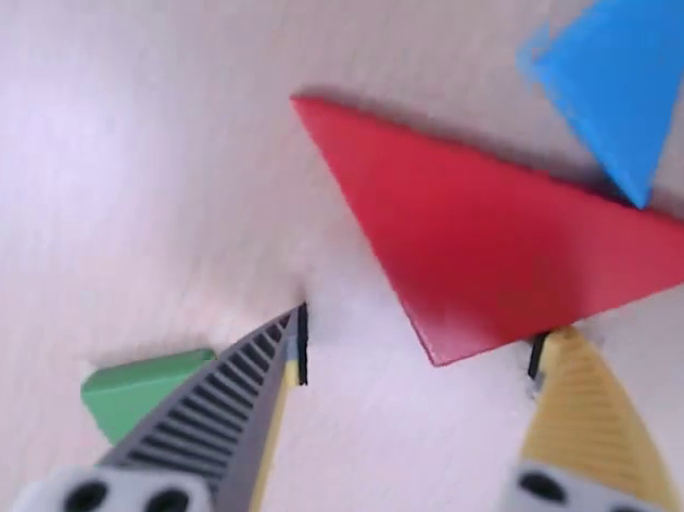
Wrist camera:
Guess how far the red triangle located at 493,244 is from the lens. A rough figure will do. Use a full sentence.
Relative to the camera, the red triangle located at 493,244 sits at a depth of 109 millimeters.
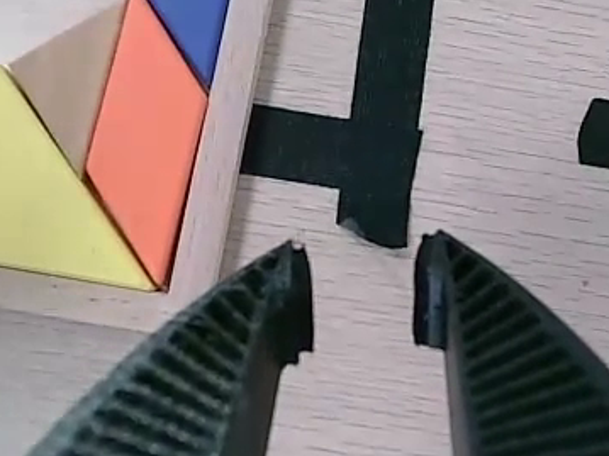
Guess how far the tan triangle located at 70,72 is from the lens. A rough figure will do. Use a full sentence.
Relative to the camera, the tan triangle located at 70,72 sits at a depth of 197 millimeters.
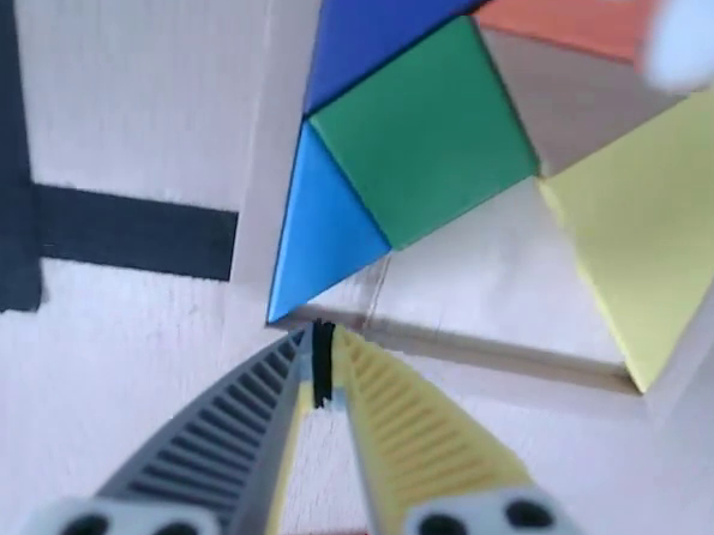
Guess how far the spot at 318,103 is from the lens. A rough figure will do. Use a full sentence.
Relative to the camera, the spot at 318,103 sits at a depth of 108 millimeters.
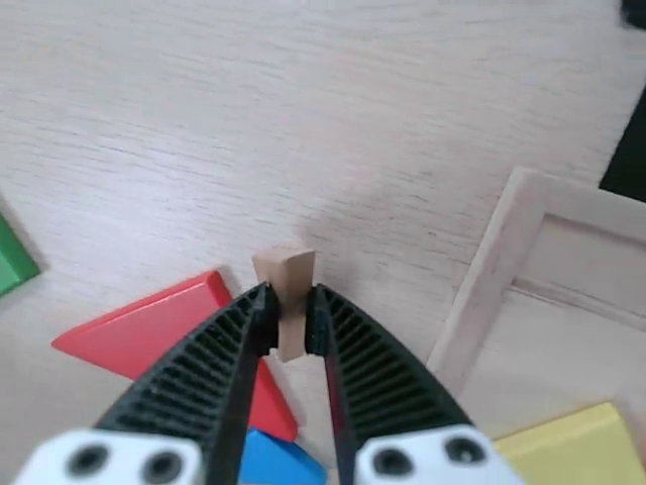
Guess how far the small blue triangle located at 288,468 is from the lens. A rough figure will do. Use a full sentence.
Relative to the camera, the small blue triangle located at 288,468 sits at a depth of 172 millimeters.
